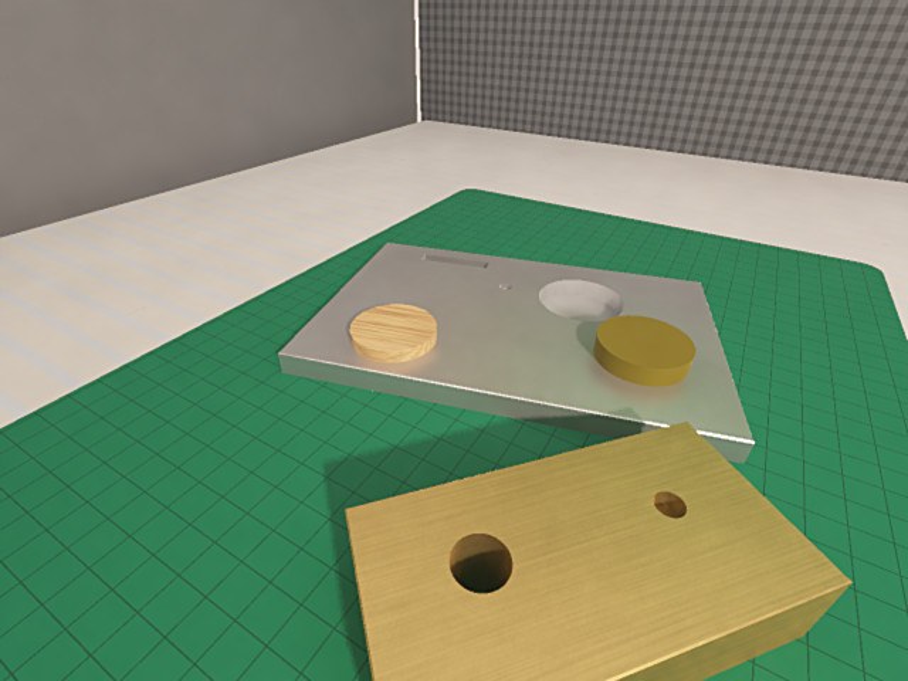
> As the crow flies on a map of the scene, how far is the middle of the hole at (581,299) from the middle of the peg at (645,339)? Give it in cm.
5.9
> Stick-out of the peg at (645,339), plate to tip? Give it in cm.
1.0
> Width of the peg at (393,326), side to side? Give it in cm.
4.3
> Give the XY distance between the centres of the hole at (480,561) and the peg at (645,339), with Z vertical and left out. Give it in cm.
14.3
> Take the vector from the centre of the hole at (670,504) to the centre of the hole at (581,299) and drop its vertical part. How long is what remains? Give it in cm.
15.5
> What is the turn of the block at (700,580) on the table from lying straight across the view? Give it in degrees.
18
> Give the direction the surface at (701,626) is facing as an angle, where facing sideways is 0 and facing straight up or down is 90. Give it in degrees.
90
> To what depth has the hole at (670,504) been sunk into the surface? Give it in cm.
0.7
